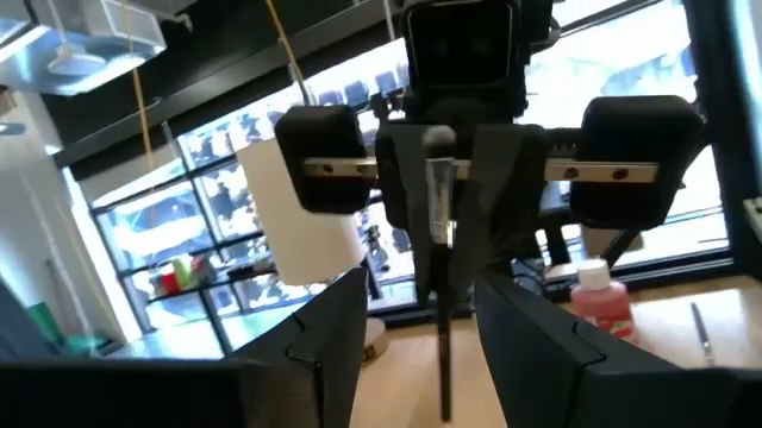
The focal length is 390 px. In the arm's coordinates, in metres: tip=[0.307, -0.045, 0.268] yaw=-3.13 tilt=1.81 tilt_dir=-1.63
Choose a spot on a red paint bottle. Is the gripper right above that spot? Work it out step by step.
Red paint bottle: pixel (599, 295)
Spot straight below the gripper: below the picture
Error right in the picture ≈ 0.167 m
Error up in the picture ≈ 0.250 m
Picture right, in the arm's axes = (cos(yaw), sin(yaw)) = (cos(-3.13), sin(-3.13)) = (-1.000, -0.012)
Picture up, in the arm's axes = (-sin(yaw), cos(yaw)) = (0.012, -1.000)
Move = error right · picture right + error up · picture up = 0.167 · (-1.000, -0.012) + 0.250 · (0.012, -1.000) = (-0.164, -0.252) m
Target = tip + move = (0.307, -0.045) + (-0.164, -0.252) = (0.143, -0.297) m
Distance to move = √((-0.164)² + (-0.252)²) = 0.301 m
Lined up (within 0.02 m)? 0.301 ≥ 0.02, so no
